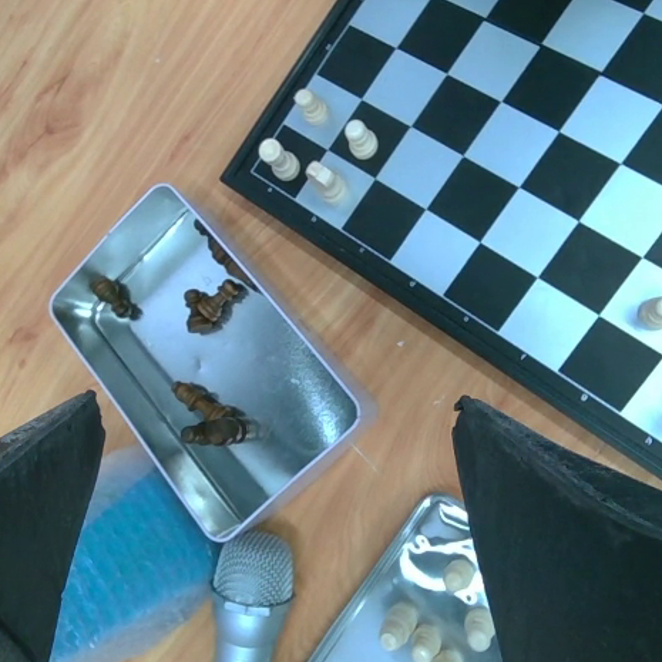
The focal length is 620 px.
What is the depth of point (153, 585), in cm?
31.4
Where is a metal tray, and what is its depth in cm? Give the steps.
Pixel: (124, 373)
Edges: (97, 245), (295, 482)
Apparent size = √((295 − 97)² + (482 − 245)²) = 309 px
True size ≈ 19.6 cm
Distance from the camera = focal length × true size / apparent size = 620 × 19.6 / 309 = 39.3 cm
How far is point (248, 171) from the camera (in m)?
0.39
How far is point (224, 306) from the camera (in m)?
0.40
